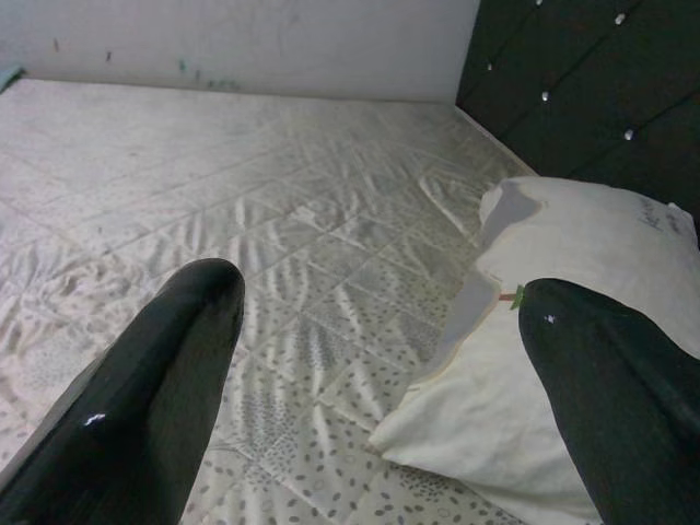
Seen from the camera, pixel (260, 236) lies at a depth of 28.8 inches.
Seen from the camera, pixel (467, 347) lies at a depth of 17.5 inches.
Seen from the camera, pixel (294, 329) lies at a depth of 22.7 inches.
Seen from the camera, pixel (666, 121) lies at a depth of 30.8 inches.
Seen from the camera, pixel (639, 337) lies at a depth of 2.8 inches.
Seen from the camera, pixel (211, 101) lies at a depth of 46.8 inches.
